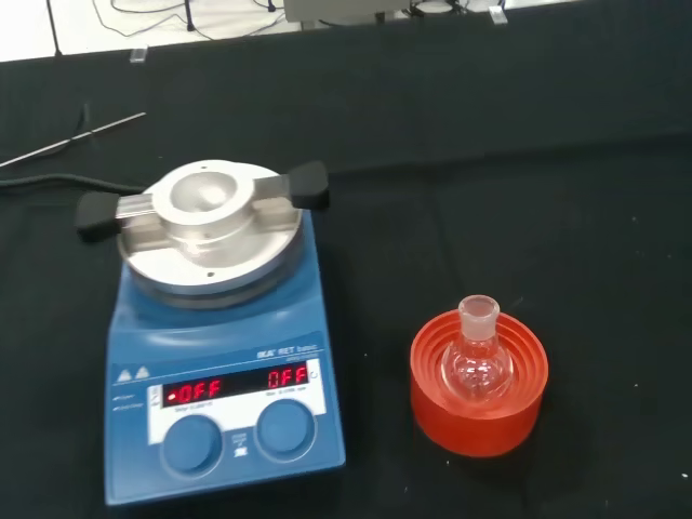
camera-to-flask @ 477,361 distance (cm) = 45.2
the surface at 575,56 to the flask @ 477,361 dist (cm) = 54.2
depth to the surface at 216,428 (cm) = 44.5
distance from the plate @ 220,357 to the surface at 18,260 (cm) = 28.3
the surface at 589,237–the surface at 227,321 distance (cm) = 34.0
